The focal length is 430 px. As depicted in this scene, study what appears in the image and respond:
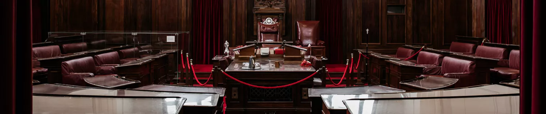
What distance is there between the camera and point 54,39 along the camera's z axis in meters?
7.86

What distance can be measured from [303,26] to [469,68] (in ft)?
17.8

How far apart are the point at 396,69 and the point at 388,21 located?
4560 millimetres

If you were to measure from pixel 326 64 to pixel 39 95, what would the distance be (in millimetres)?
9282

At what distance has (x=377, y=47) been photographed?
35.7 ft

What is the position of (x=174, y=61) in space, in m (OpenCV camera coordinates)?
(-1.80, 0.08, 7.84)

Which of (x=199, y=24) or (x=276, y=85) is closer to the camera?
(x=276, y=85)

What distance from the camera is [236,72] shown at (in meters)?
5.27

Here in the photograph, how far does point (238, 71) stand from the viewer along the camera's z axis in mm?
5262

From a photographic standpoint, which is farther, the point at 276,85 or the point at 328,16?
the point at 328,16

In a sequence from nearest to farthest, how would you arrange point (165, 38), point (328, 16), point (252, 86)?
1. point (252, 86)
2. point (165, 38)
3. point (328, 16)

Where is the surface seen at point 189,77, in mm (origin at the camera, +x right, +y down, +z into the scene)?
(-1471, 364, 7625)

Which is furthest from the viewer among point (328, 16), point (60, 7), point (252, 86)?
point (328, 16)

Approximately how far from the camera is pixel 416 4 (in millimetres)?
10883

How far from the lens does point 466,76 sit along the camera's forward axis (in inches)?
222

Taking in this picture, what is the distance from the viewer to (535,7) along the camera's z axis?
47.8 inches

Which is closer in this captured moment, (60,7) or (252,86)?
(252,86)

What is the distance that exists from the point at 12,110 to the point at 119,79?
13.4 ft

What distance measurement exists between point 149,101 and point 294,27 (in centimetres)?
897

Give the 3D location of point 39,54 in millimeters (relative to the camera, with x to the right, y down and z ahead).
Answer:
(-3871, -33, 7160)

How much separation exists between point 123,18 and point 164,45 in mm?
3502

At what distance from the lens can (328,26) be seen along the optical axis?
11617mm

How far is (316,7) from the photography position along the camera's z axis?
11602 mm
